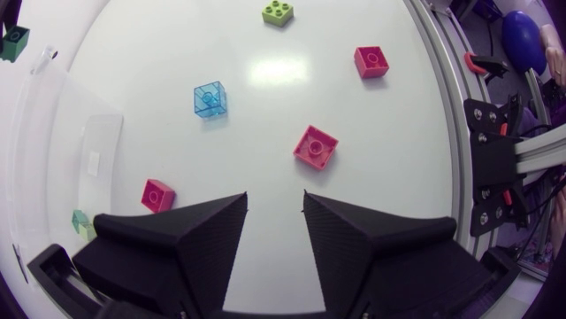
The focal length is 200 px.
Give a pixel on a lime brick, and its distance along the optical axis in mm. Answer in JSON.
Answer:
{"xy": [279, 11], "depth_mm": 225}

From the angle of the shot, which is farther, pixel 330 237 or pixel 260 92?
pixel 260 92

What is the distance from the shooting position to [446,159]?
0.589 ft

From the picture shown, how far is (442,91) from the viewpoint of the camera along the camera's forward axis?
191 millimetres

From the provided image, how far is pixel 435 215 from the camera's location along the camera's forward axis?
0.553 feet

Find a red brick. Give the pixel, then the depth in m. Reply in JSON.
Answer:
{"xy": [316, 146], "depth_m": 0.189}

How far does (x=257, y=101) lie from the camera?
0.22m

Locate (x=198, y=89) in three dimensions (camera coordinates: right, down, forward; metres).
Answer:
(-0.086, -0.062, 0.209)

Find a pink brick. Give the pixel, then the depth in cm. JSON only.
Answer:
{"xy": [157, 195], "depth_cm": 19.3}

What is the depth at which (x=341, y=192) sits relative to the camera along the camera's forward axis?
0.625ft

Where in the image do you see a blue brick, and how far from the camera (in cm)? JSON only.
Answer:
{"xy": [210, 98], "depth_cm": 20.8}

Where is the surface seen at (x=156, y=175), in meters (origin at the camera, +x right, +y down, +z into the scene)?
(-0.148, 0.039, 0.219)

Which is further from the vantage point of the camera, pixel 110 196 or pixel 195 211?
pixel 110 196

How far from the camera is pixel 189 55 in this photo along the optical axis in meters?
0.25

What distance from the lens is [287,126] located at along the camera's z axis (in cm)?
21.1

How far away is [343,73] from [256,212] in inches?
7.25

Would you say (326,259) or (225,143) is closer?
(326,259)

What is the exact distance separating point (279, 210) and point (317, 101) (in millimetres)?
122

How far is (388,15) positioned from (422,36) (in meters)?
0.06

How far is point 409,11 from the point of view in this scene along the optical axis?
0.23 m

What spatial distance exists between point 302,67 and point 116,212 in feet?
1.08
